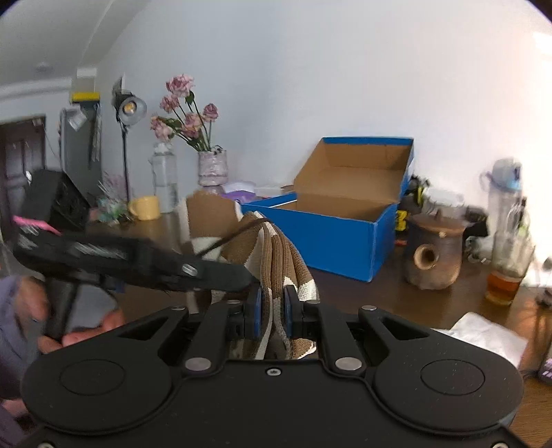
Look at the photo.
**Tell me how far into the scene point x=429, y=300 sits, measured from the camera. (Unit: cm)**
around 31.4 centimeters

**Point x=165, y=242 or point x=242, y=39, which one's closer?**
point x=165, y=242

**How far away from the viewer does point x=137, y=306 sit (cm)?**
around 32.2 centimeters

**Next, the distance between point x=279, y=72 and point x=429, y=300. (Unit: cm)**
around 87.3 centimeters

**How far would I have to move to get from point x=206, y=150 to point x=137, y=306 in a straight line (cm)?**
around 78.6 centimeters

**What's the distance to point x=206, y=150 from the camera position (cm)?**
around 97.8 centimeters

